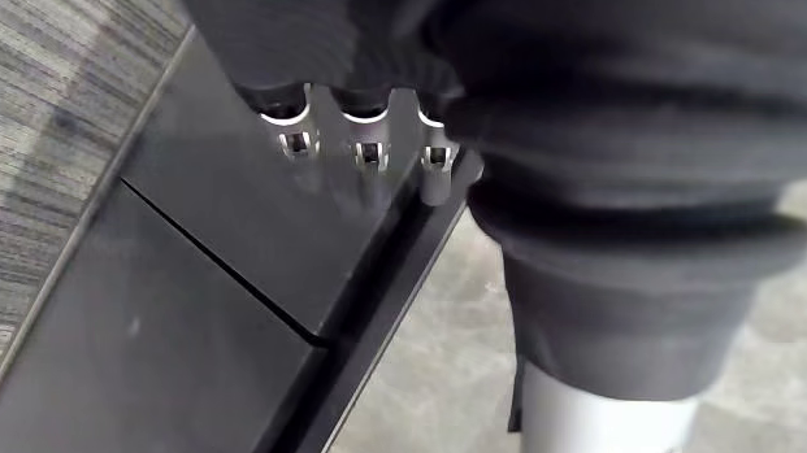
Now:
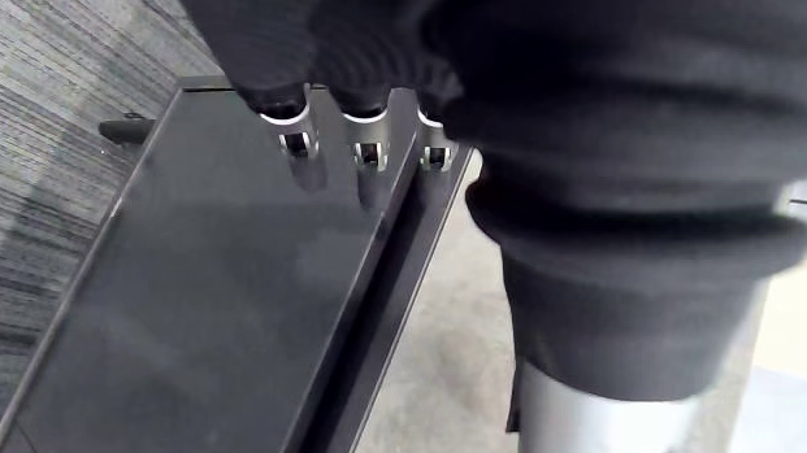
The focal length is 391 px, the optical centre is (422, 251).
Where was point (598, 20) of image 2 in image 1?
on the gripper
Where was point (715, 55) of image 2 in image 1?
on the gripper
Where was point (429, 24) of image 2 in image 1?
on the gripper
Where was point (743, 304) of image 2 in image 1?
on the gripper
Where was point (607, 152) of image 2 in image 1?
on the gripper
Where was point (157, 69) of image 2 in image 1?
out of view
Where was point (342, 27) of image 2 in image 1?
on the gripper
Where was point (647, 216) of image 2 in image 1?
on the gripper
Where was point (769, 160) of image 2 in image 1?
on the gripper
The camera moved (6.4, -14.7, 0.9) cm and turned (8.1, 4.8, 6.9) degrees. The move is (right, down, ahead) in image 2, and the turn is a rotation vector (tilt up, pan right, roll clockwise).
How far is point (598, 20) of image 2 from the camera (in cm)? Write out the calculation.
Same point in image 1: it moves with the camera, so can't triangulate
Estimated depth: about 4.1 cm
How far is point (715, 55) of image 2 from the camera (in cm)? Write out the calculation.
Same point in image 1: it moves with the camera, so can't triangulate
Estimated depth: about 3.9 cm
